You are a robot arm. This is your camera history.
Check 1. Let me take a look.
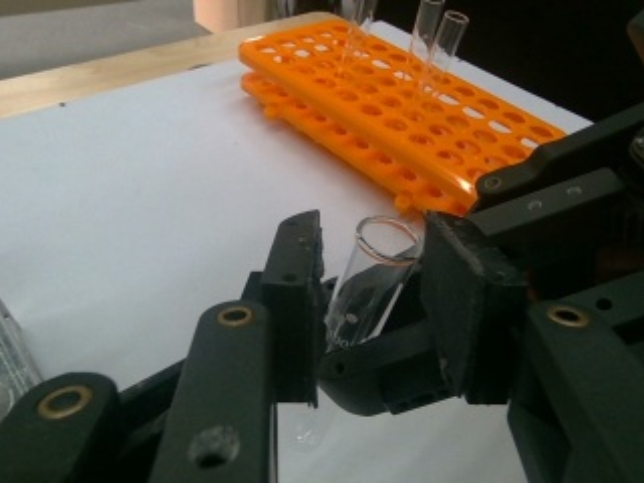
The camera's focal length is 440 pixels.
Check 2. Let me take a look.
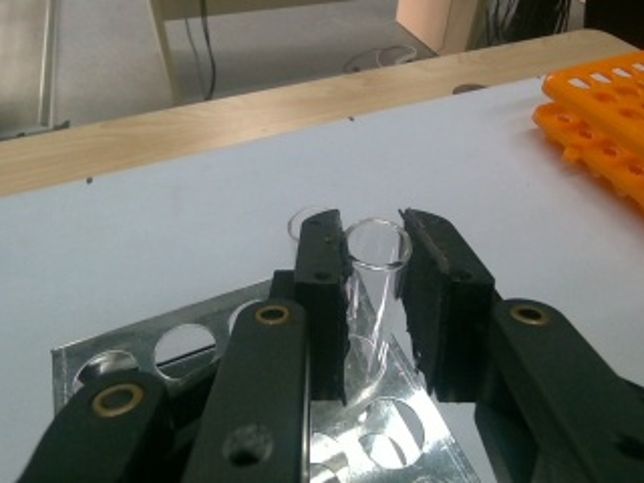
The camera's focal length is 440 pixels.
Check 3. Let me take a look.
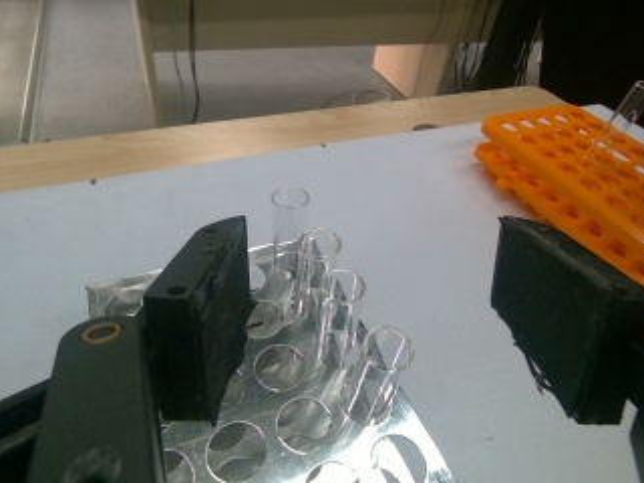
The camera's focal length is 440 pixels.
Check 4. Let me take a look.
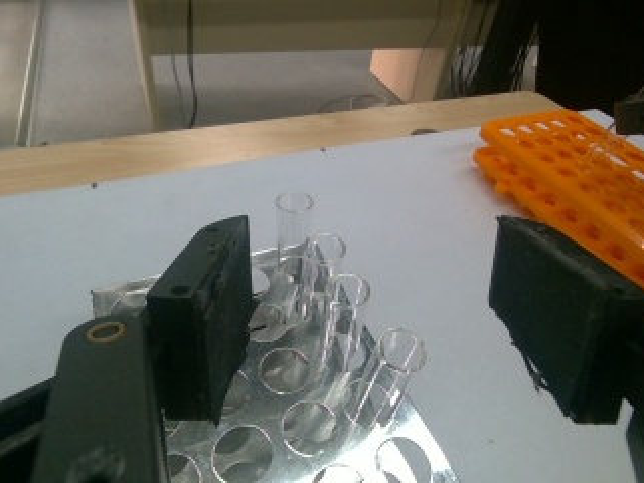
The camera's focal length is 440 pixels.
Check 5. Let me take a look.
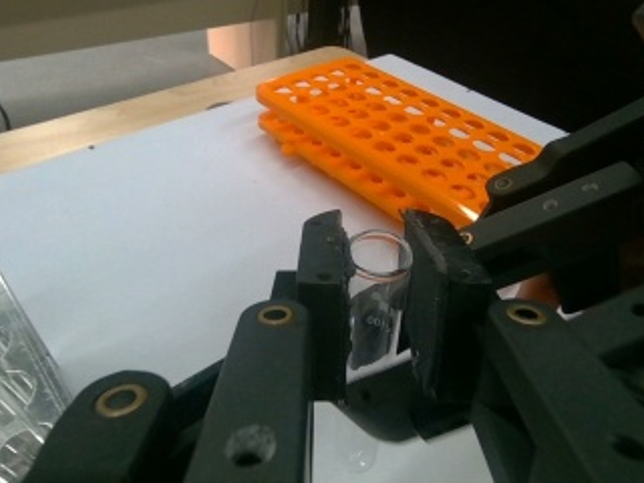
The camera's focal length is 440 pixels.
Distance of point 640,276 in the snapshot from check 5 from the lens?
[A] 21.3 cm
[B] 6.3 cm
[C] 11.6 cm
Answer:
[C]
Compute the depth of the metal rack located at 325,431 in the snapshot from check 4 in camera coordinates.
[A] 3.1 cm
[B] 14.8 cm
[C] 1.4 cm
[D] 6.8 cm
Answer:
[B]
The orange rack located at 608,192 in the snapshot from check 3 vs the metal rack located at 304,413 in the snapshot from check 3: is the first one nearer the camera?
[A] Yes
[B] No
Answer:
[B]
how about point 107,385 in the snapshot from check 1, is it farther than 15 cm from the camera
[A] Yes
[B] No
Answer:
[B]
